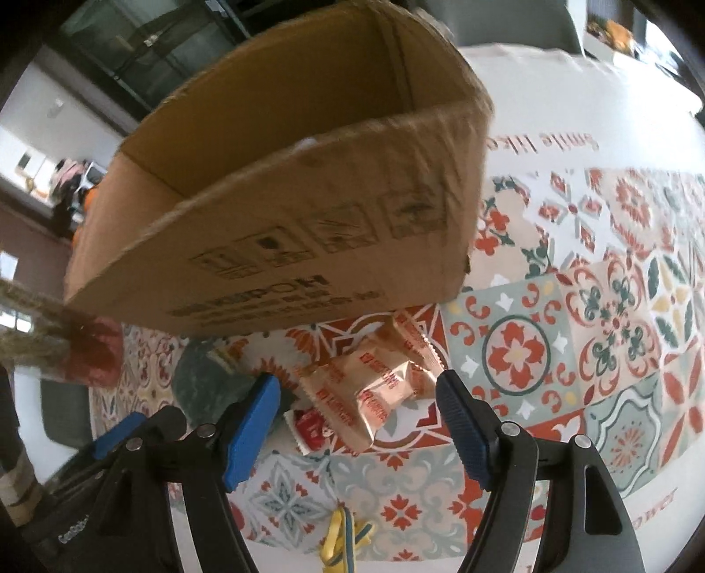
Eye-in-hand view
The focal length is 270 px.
* **pixel <441, 430> camera distance (centimeters):** 16
* **viewer distance to pixel <125, 289> (centimeters):** 9
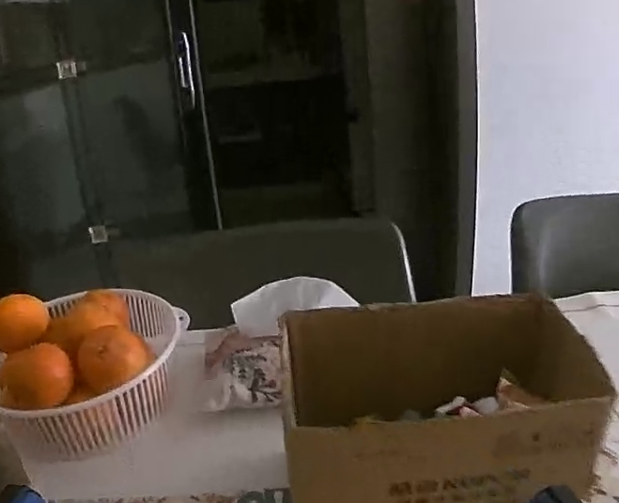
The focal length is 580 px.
* **pixel <312, 129> camera distance (centimeters):** 184
* **viewer distance to pixel <526, 112> (centimeters):** 151
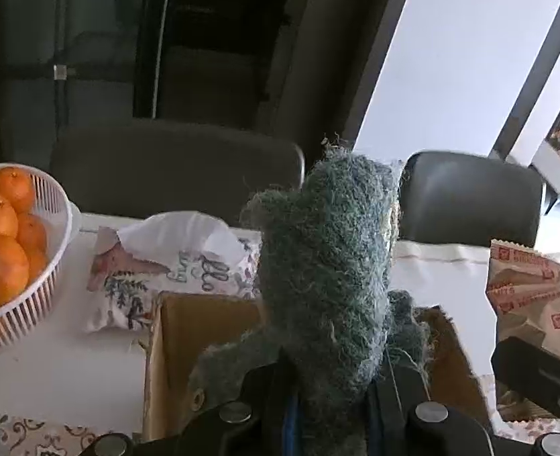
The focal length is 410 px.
* **pixel <464, 74> camera distance (centimeters):** 130
* **viewer distance to pixel <390, 199> (centimeters):** 9
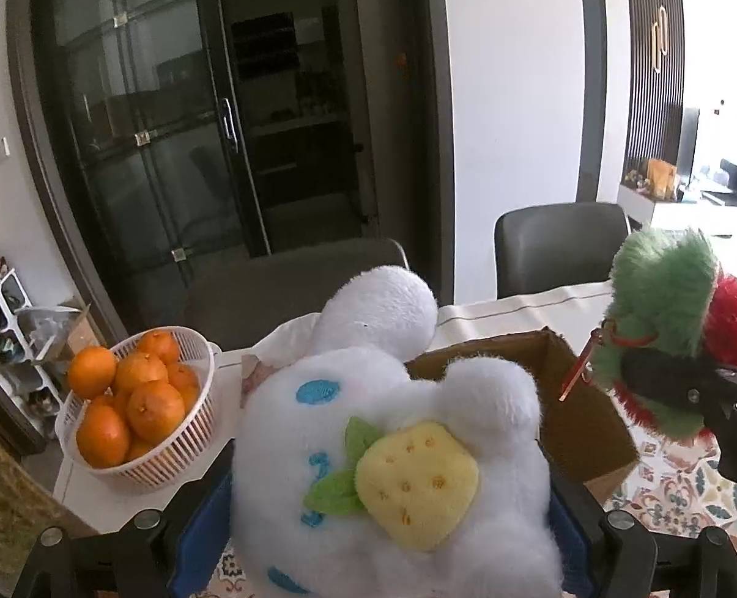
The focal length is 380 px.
* **pixel <134, 208> camera distance (centimeters):** 127
* **viewer distance to pixel <466, 185> (centimeters):** 136
